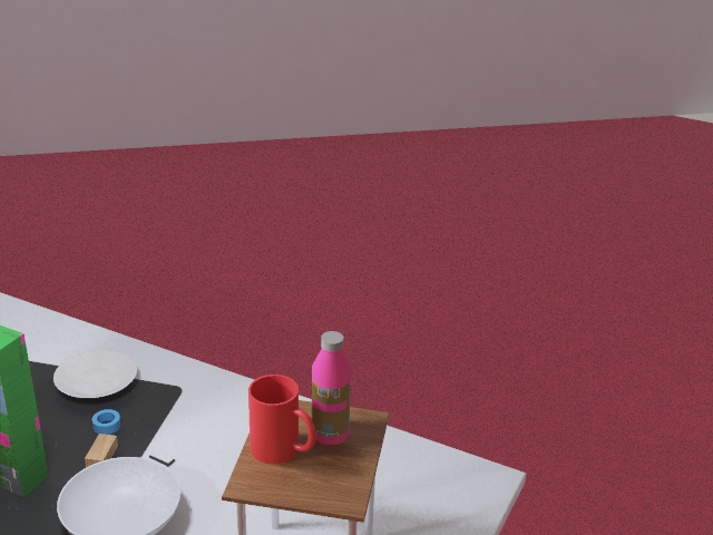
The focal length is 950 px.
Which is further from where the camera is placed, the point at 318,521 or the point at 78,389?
the point at 78,389

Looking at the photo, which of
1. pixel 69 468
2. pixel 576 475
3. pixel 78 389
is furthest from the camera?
pixel 576 475

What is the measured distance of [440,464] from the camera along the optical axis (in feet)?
5.503

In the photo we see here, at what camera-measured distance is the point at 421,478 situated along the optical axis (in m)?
1.644

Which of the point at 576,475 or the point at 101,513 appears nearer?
the point at 101,513

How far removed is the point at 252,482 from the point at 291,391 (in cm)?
13.1

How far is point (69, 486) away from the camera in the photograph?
1.532 m

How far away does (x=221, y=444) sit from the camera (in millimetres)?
1705

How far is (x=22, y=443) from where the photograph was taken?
5.026ft

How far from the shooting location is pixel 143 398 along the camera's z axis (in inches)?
71.08

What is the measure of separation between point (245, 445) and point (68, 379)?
0.641 m

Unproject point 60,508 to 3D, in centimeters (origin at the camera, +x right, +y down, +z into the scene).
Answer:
(-46.2, 37.7, 149.0)

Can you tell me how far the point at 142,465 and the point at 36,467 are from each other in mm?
173

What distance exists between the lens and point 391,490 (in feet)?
5.301

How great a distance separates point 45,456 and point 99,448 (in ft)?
0.304

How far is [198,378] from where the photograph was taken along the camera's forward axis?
1870 mm

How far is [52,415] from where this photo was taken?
1.755 meters

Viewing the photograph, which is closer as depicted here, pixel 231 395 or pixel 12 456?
pixel 12 456

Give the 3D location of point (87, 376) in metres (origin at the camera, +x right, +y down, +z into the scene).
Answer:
(-0.522, 0.211, 1.853)

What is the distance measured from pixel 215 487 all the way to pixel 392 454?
0.317m

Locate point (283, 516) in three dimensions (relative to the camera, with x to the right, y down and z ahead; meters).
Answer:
(-0.119, 0.406, 1.556)

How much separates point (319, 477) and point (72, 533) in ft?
1.397

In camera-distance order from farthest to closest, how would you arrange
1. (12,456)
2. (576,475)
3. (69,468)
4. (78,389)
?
(576,475)
(78,389)
(69,468)
(12,456)
